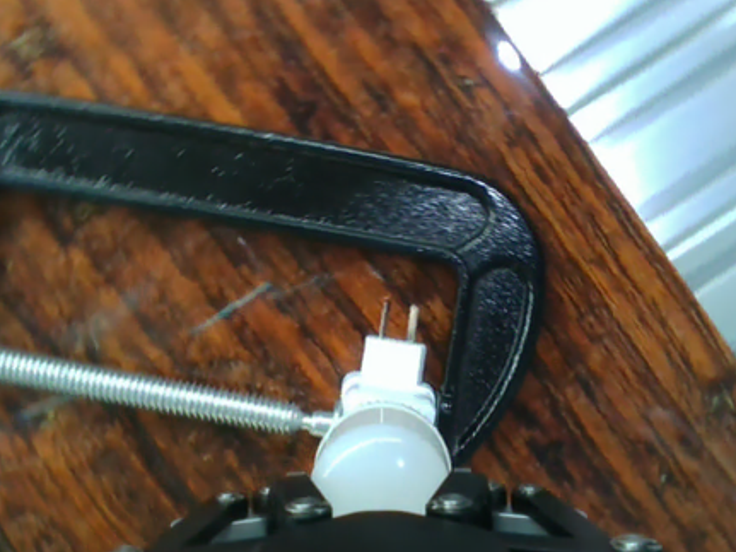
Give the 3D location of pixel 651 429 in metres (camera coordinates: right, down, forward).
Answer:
(0.137, 0.074, 0.371)

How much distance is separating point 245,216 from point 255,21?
0.092 meters

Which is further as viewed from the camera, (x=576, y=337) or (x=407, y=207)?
(x=576, y=337)

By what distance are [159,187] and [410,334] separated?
0.420 feet

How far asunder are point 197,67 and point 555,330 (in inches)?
8.15

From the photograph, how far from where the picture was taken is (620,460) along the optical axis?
14.60 inches

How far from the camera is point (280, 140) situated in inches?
13.38

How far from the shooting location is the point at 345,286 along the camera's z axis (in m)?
0.363

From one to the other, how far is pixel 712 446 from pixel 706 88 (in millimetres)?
173

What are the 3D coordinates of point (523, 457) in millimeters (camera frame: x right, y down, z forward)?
(75, 87, 369)

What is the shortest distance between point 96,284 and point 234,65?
0.389 ft

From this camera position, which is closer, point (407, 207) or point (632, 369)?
point (407, 207)

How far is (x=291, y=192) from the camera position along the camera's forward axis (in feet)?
1.115

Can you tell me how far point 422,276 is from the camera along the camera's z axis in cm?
36.3

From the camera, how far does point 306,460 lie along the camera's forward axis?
14.39 inches

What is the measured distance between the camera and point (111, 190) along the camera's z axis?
0.335 m

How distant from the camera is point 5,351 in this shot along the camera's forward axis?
330mm

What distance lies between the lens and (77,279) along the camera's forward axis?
359 mm

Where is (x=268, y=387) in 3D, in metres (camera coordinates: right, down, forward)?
(-0.047, 0.052, 0.365)

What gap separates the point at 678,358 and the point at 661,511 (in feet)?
0.247
